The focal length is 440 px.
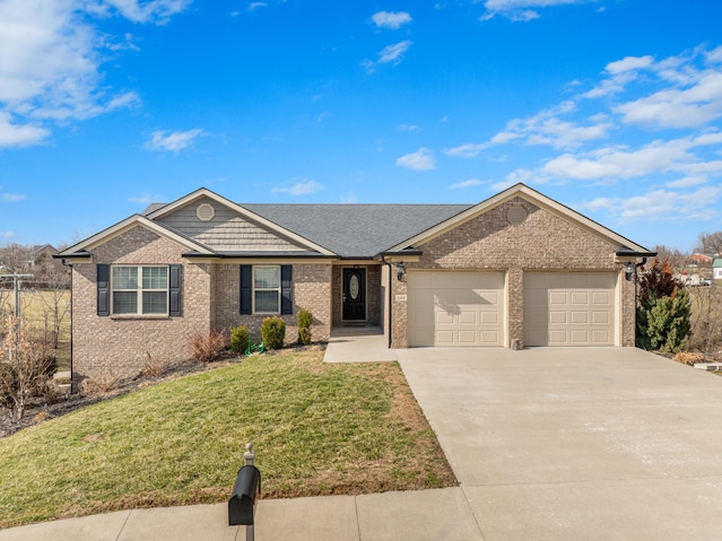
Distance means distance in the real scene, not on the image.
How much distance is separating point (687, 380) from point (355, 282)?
36.0ft

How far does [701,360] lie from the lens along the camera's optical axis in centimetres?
1203

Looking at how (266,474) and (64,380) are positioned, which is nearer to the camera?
(266,474)

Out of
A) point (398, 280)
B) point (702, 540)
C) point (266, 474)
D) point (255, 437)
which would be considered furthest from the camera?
point (398, 280)

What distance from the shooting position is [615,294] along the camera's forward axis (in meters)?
13.6

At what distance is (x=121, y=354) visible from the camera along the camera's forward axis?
45.7 feet

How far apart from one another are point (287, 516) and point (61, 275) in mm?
25614

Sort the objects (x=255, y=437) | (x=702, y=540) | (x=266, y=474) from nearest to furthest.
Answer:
(x=702, y=540) → (x=266, y=474) → (x=255, y=437)

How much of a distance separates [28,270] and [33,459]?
30.5m

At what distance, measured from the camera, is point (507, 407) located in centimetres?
819

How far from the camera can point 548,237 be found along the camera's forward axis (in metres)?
13.3

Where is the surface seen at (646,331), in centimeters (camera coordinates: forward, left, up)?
(1359, -889, -190)

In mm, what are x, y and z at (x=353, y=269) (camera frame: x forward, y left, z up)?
(17454, 315, 42)

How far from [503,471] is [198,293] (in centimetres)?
1105

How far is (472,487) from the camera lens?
5.28m

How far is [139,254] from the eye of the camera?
1383 cm

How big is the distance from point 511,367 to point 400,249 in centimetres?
452

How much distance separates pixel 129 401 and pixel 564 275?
1253 centimetres

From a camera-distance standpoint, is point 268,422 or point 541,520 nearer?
point 541,520

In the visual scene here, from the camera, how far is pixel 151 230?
13.8 metres

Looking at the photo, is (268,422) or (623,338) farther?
(623,338)

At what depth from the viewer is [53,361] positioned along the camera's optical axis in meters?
14.0

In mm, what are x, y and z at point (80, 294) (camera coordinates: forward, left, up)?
(13894, 8890, -755)
